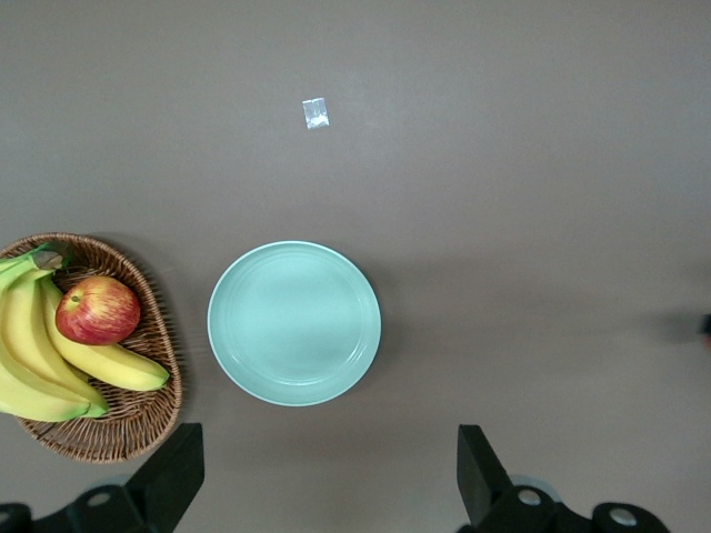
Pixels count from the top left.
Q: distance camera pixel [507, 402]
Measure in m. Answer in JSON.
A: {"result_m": 0.540}
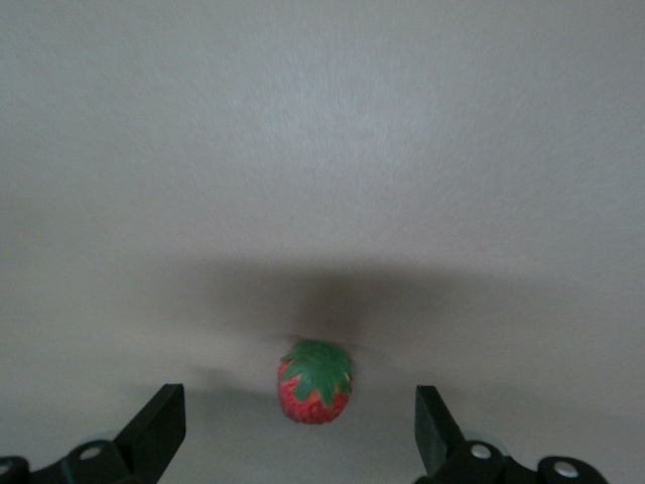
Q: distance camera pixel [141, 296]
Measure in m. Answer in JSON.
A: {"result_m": 0.172}
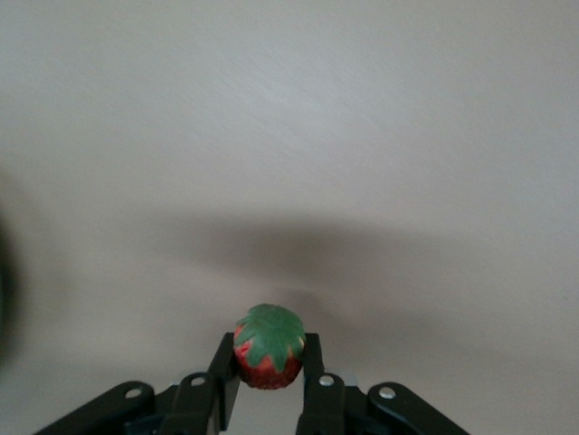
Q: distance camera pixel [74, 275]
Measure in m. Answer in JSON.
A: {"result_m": 0.218}
